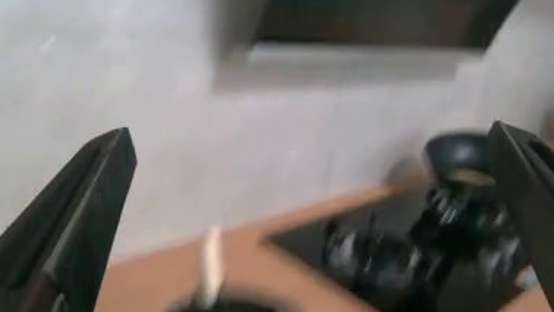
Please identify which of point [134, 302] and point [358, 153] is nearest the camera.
Point [134, 302].
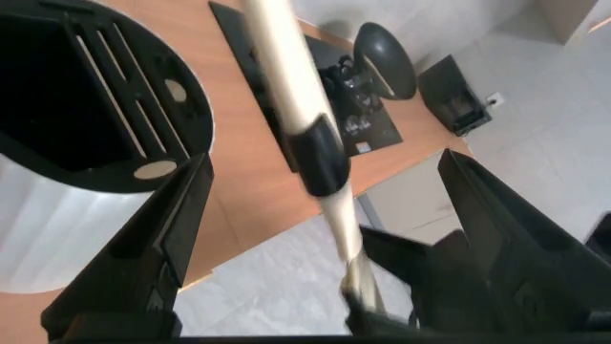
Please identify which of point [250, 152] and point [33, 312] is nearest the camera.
Point [33, 312].
